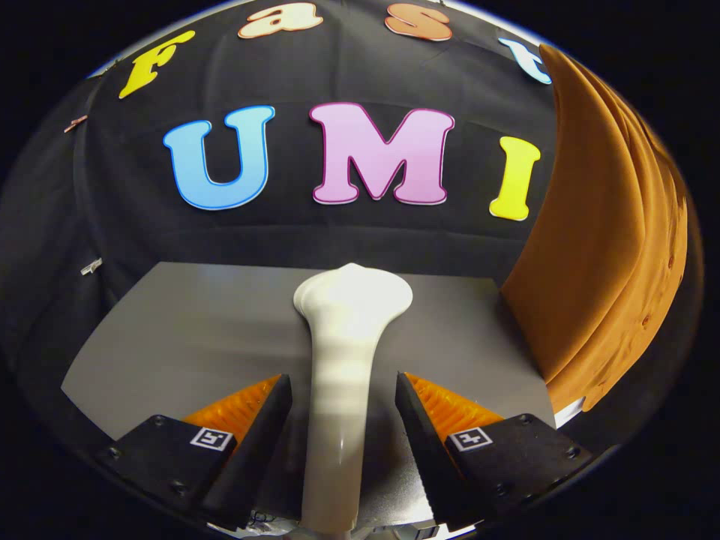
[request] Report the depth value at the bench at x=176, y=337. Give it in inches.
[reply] 8.1in
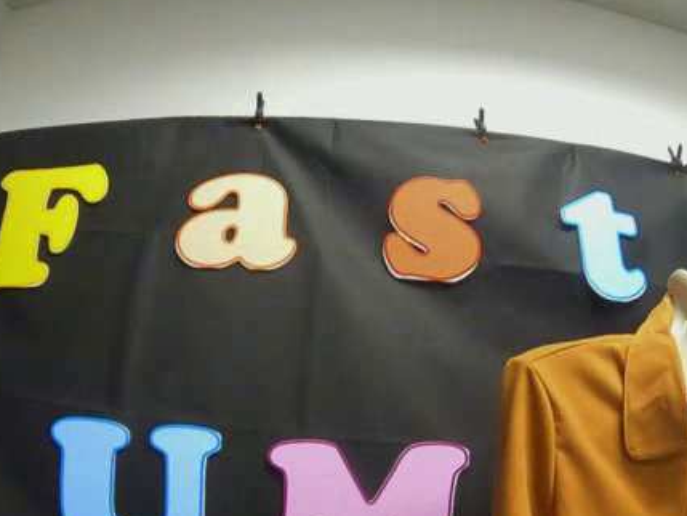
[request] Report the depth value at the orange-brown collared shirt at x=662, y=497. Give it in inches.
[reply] 13.2in
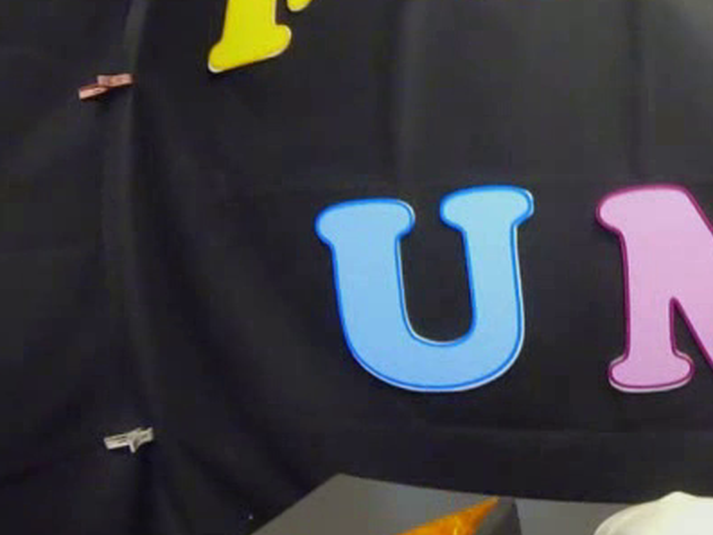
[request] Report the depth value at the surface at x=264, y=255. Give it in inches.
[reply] 37.5in
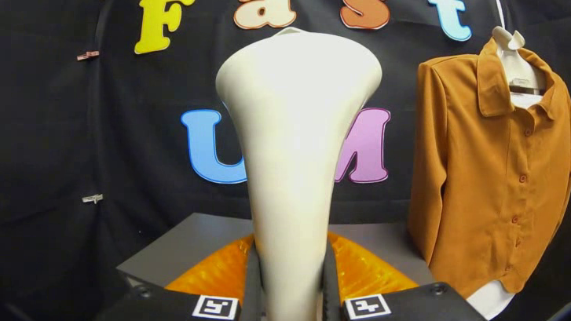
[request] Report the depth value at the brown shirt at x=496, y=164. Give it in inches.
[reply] 13.2in
